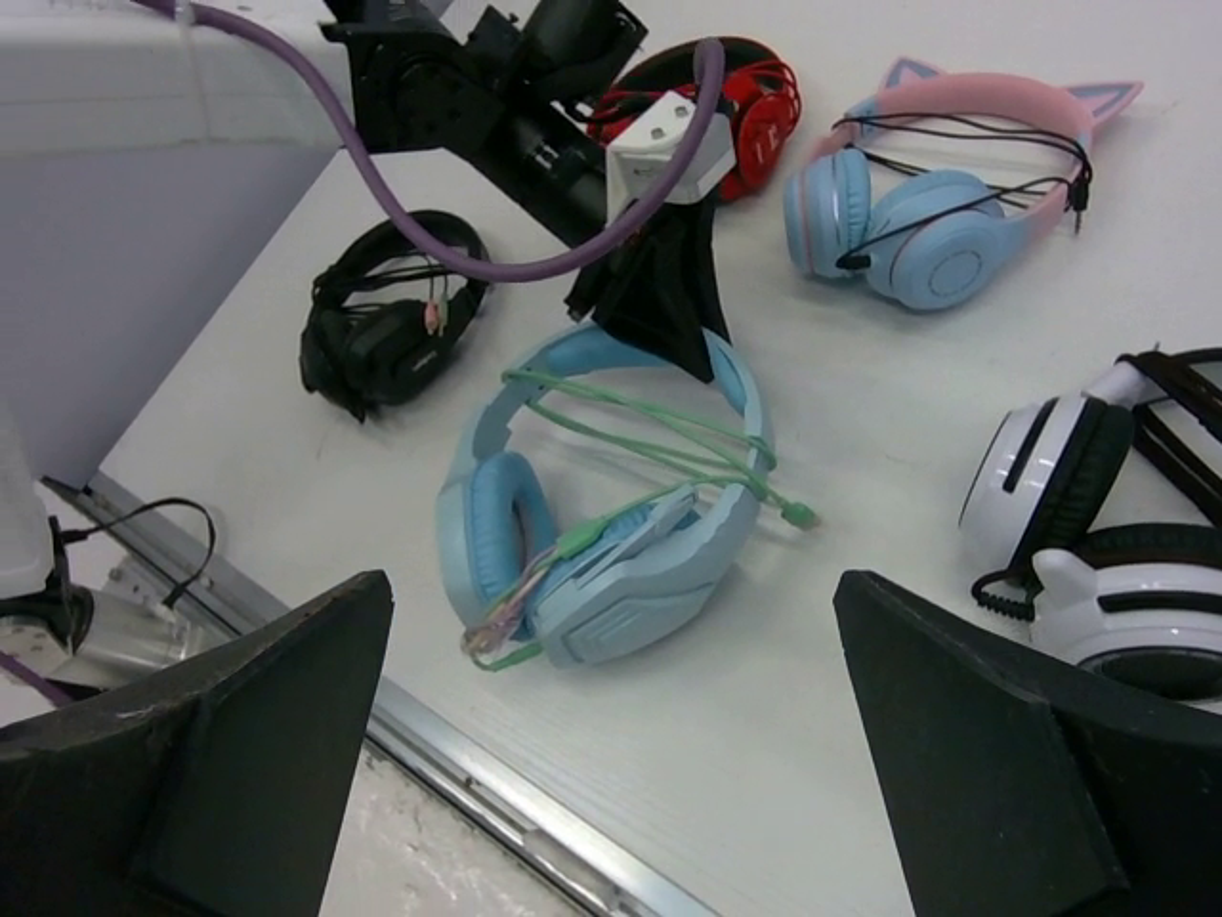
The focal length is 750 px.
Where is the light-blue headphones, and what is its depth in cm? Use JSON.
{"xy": [596, 591], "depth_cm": 38.8}
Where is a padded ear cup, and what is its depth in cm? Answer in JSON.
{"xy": [930, 266], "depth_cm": 44.0}
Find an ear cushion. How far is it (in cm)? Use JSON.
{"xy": [510, 526], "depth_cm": 44.2}
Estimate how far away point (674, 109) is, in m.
0.35
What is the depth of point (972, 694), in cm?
9.1
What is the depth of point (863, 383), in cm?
48.4
